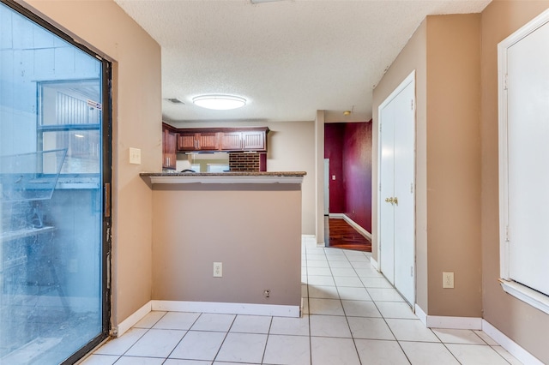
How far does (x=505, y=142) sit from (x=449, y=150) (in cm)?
31

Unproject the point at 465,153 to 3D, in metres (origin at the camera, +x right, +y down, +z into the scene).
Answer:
(1.42, -0.21, 1.85)

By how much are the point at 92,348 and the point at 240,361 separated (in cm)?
97

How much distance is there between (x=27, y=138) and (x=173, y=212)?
3.41 ft

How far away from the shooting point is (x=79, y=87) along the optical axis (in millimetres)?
1588

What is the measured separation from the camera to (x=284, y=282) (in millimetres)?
2033

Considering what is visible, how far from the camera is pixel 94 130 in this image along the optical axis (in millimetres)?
1668

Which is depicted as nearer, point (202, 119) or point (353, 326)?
point (353, 326)

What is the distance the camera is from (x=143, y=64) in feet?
6.77

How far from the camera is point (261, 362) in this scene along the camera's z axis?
1.50m

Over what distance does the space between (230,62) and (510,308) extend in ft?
9.98

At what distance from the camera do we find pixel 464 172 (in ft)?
6.08

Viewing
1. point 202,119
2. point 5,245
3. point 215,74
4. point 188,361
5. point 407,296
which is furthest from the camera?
point 202,119

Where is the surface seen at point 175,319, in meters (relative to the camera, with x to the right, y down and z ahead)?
(-0.79, 1.09, 1.99)

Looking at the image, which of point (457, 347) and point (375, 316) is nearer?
point (457, 347)

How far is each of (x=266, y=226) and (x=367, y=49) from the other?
6.26ft

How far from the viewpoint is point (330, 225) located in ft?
21.9

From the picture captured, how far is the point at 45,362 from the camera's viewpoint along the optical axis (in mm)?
1381

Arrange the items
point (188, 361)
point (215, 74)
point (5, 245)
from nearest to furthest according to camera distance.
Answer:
point (5, 245)
point (188, 361)
point (215, 74)

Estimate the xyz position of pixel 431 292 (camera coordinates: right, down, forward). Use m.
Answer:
(1.18, 0.83, 1.88)

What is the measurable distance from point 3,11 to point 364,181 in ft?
18.7

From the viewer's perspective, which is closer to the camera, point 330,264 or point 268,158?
point 330,264

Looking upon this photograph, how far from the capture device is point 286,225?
2.03 metres
